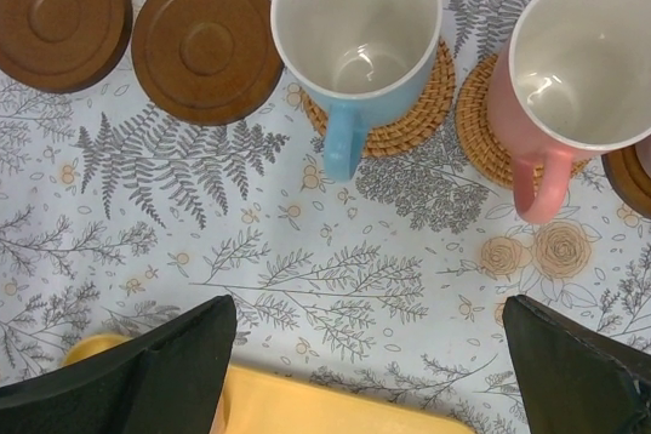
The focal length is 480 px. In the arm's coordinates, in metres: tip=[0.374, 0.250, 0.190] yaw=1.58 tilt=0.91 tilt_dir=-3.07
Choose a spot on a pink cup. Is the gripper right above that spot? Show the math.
Pink cup: at (592, 75)
Going straight down, the gripper lands at: (392, 283)
Offset right in the picture ≈ 0.121 m
Offset up in the picture ≈ 0.127 m
Picture right, in the arm's axes = (cos(yaw), sin(yaw)) = (cos(1.58), sin(1.58)) = (-0.009, 1.000)
Picture up, in the arm's axes = (-sin(yaw), cos(yaw)) = (-1.000, -0.009)
Move = offset right × picture right + offset up × picture up = 0.121 × (-0.009, 1.000) + 0.127 × (-1.000, -0.009) = (-0.128, 0.120) m
New position = tip + move = (0.374, 0.250) + (-0.128, 0.120) = (0.246, 0.370) m
Length of the move = √((-0.128)² + 0.120²) = 0.175 m
Lined up (within 0.02 m)? 0.175 ≥ 0.02, so no
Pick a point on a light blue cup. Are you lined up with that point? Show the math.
Light blue cup: at (355, 15)
Going straight down, the gripper lands at: (392, 283)
Offset right in the picture ≈ -0.020 m
Offset up in the picture ≈ 0.165 m
Picture right, in the arm's axes = (cos(yaw), sin(yaw)) = (cos(1.58), sin(1.58)) = (-0.009, 1.000)
Picture up, in the arm's axes = (-sin(yaw), cos(yaw)) = (-1.000, -0.009)
Move = offset right × picture right + offset up × picture up = -0.020 × (-0.009, 1.000) + 0.165 × (-1.000, -0.009) = (-0.165, -0.021) m
New position = tip + move = (0.374, 0.250) + (-0.165, -0.021) = (0.209, 0.229) m
Length of the move = √((-0.165)² + (-0.021)²) = 0.166 m
Lined up (within 0.02 m)? 0.166 ≥ 0.02, so no
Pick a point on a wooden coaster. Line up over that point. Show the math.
Wooden coaster: at (400, 136)
Going straight down, the gripper lands at: (392, 283)
Offset right in the picture ≈ 0.006 m
Offset up in the picture ≈ 0.100 m
Picture right, in the arm's axes = (cos(yaw), sin(yaw)) = (cos(1.58), sin(1.58)) = (-0.009, 1.000)
Picture up, in the arm's axes = (-sin(yaw), cos(yaw)) = (-1.000, -0.009)
Move = offset right × picture right + offset up × picture up = 0.006 × (-0.009, 1.000) + 0.100 × (-1.000, -0.009) = (-0.100, 0.005) m
New position = tip + move = (0.374, 0.250) + (-0.100, 0.005) = (0.274, 0.255) m
Length of the move = √((-0.100)² + 0.005²) = 0.100 m
Lined up to begin with (within 0.02 m)? 0.100 ≥ 0.02, so no
